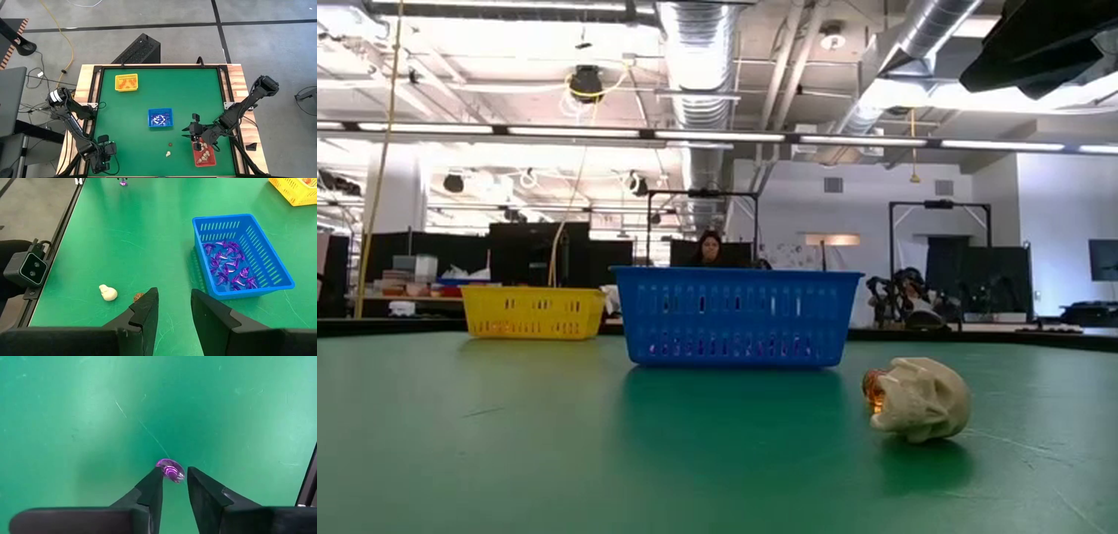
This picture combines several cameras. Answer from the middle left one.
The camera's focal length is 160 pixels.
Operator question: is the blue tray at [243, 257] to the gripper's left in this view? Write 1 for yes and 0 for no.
0
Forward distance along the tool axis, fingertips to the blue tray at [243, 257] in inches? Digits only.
8
